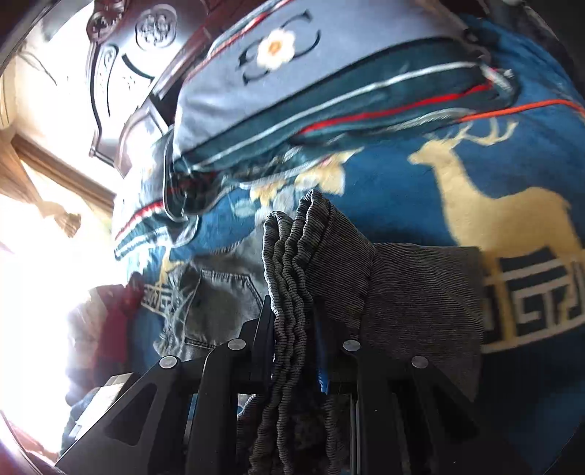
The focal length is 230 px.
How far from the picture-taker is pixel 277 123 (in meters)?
0.33

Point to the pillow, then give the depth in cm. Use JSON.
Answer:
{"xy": [329, 90], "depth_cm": 25.8}

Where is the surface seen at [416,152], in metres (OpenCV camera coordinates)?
(0.136, -0.098, 0.201)

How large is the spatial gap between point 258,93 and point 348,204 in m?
0.26

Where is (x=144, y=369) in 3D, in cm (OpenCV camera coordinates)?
(-33.6, 29.1, 37.7)

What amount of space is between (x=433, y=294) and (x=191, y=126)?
0.51 metres

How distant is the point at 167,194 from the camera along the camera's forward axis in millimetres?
460

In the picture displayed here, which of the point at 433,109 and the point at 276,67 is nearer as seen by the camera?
the point at 433,109

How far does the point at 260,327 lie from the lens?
3.39 inches

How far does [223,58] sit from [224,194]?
30.4cm

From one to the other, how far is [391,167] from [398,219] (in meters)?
0.06

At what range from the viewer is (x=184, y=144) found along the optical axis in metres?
0.43

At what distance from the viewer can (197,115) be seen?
39.7 centimetres

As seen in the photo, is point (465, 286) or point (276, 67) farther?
point (276, 67)

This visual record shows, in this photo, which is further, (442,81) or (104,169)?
(104,169)

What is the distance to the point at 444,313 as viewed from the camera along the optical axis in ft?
0.38

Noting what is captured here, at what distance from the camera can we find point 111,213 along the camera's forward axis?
168.9 centimetres

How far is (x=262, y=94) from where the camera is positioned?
31.9 centimetres
